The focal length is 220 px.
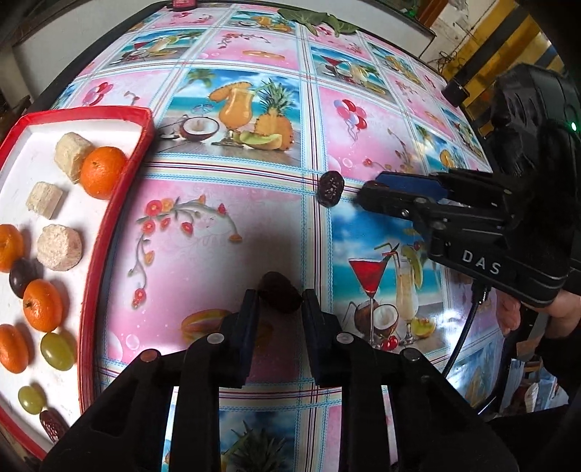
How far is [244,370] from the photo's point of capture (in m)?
0.07

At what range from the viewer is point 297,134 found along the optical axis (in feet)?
0.58

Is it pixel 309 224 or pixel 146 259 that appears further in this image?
pixel 309 224

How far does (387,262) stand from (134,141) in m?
0.23

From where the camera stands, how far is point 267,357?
12.1 centimetres

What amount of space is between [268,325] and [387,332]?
0.09 meters

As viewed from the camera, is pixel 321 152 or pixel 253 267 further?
pixel 321 152

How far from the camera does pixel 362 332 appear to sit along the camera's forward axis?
0.454ft

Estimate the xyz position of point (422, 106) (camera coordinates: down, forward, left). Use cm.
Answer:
(-22.3, 27.4, -24.4)

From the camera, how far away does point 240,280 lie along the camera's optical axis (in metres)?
0.13

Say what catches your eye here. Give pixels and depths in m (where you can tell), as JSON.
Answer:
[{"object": "dark plum", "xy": [21, 277]}, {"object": "dark date", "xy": [279, 296], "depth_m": 0.123}, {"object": "red-rimmed white tray", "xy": [120, 203], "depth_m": 0.111}]

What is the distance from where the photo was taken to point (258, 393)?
0.11 metres

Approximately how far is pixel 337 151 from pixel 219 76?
14.9cm

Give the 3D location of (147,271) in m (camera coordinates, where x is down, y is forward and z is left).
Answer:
(0.021, 0.120, 0.081)

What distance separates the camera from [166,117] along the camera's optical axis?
15.6 cm

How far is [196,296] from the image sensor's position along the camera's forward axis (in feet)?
0.40

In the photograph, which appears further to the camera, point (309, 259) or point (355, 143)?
point (355, 143)

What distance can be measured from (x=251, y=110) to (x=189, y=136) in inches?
2.38
